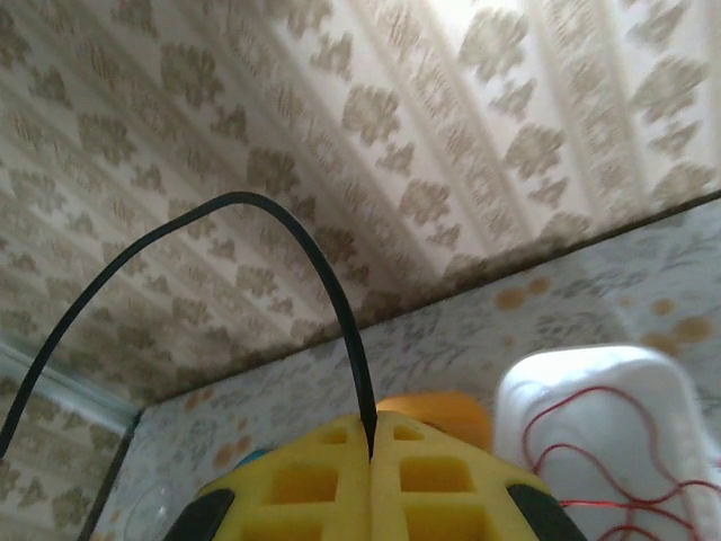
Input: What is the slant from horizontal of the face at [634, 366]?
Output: Roughly 84 deg
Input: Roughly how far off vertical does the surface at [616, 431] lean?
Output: Roughly 89 deg
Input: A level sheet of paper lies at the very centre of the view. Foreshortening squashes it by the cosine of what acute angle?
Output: Roughly 55 deg
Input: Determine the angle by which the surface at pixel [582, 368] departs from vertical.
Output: Roughly 3 deg
